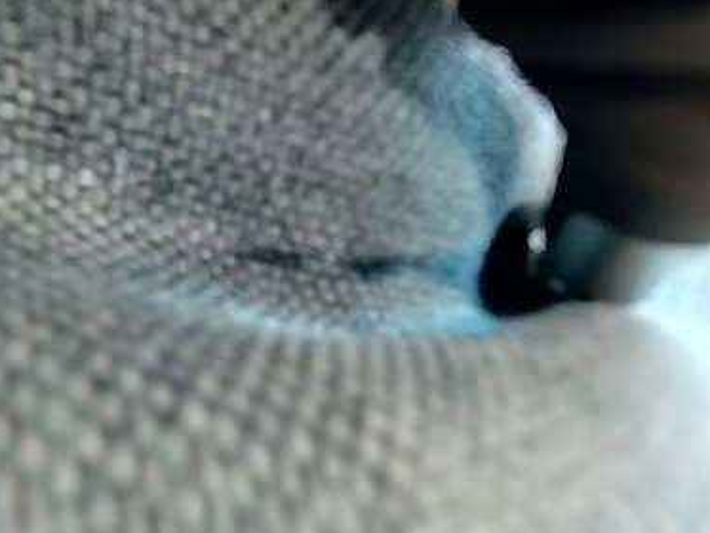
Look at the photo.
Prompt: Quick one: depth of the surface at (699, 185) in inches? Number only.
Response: 2.4

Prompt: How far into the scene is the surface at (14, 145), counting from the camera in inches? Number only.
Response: 2.6

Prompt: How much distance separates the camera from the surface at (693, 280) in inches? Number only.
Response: 4.3

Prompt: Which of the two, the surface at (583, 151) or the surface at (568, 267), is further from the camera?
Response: surface at (568, 267)

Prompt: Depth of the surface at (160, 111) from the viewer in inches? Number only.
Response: 2.8

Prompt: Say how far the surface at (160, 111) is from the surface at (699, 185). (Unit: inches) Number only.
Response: 2.4

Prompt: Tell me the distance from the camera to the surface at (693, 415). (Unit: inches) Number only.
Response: 3.1

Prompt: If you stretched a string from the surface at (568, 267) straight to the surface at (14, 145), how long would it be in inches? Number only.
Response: 2.9

